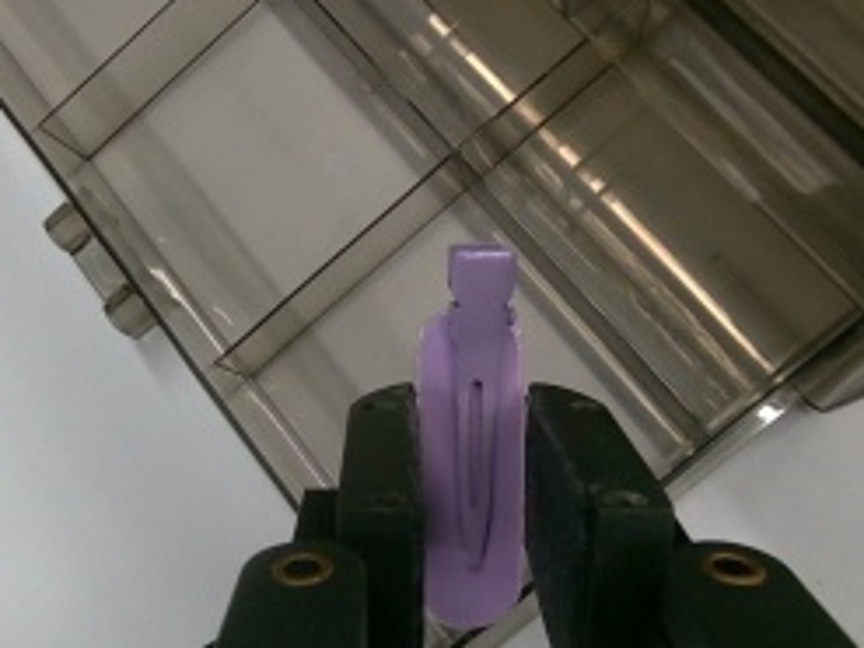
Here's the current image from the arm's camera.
how long is the thing, the purple clip
Options: 9.3 cm | 4.4 cm | 2.1 cm | 1.0 cm

4.4 cm

camera to the purple clip distance pls
Options: 5.2 cm | 8.7 cm | 25.1 cm | 14.8 cm

8.7 cm

Looking at the purple clip, how wide is it?
Options: 1.2 cm | 11.4 cm | 2.5 cm | 5.4 cm

1.2 cm

